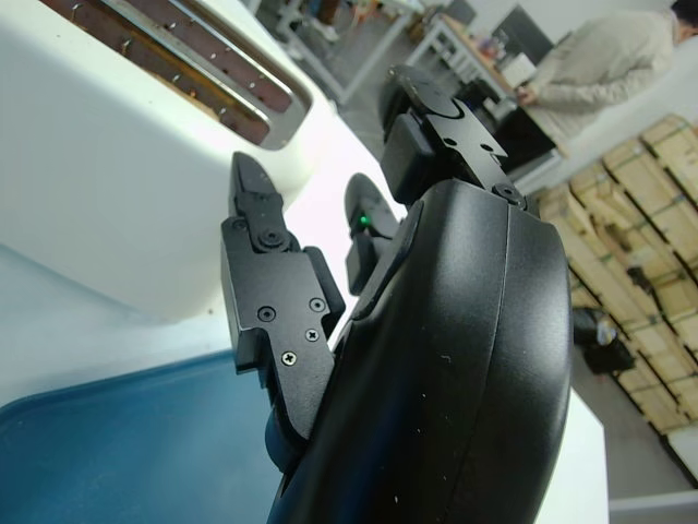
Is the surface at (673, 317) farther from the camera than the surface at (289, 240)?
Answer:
yes
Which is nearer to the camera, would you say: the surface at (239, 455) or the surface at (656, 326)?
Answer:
the surface at (239, 455)
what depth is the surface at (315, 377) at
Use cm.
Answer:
6.7 cm
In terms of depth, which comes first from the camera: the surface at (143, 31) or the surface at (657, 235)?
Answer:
the surface at (143, 31)
